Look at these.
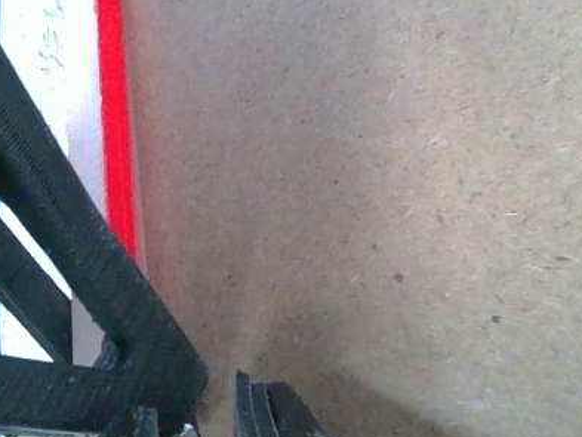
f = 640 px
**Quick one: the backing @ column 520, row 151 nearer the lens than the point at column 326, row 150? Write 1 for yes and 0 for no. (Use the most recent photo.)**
1

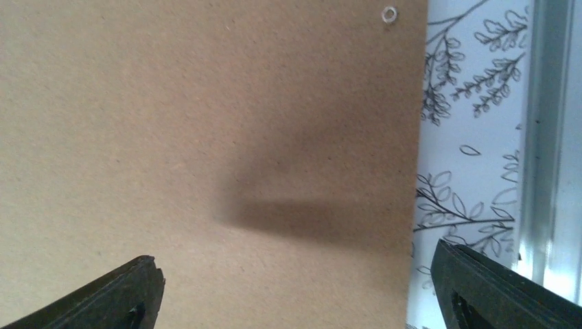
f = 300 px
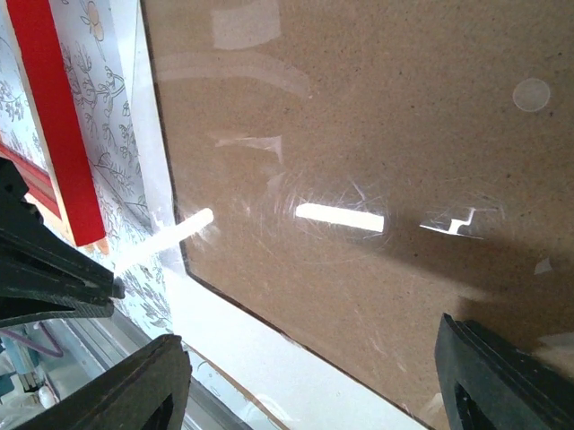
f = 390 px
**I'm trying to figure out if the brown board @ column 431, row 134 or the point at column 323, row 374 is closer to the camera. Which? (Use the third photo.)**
brown board @ column 431, row 134

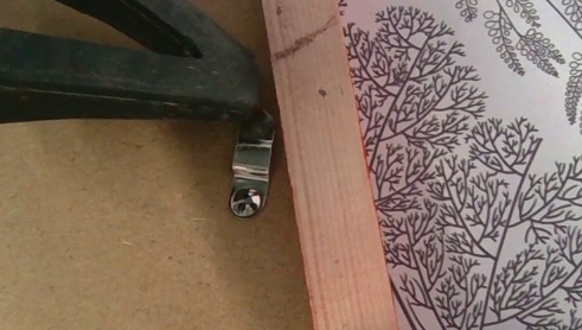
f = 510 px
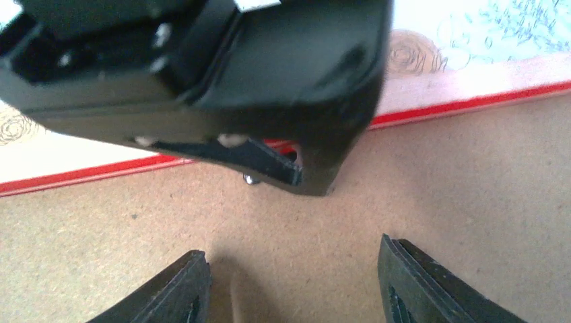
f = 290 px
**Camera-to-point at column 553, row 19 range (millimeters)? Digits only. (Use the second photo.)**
75

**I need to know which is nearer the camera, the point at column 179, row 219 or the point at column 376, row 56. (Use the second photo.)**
point at column 376, row 56

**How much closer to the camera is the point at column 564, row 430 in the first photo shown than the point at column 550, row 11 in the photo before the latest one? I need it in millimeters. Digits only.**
32

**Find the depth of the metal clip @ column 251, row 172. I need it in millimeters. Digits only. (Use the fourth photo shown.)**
107

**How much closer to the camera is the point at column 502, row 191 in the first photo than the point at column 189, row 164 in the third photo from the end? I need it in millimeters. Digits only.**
54

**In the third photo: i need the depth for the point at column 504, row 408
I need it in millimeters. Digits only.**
64

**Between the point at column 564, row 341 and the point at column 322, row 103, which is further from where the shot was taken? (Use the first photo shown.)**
point at column 322, row 103

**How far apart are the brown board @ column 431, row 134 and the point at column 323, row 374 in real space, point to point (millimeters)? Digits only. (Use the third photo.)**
92

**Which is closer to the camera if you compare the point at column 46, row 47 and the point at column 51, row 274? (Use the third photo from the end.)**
point at column 51, row 274

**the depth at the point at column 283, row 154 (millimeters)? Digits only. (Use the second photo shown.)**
102

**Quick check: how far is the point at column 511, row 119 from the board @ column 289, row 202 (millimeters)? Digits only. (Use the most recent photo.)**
99

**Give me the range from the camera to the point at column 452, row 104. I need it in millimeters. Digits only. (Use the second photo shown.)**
85

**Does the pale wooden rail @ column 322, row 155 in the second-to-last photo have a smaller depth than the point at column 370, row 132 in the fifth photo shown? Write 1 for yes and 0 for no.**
1

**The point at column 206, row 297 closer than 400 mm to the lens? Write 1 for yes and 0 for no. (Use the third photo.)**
1

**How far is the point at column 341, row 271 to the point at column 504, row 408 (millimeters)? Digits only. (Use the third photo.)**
54

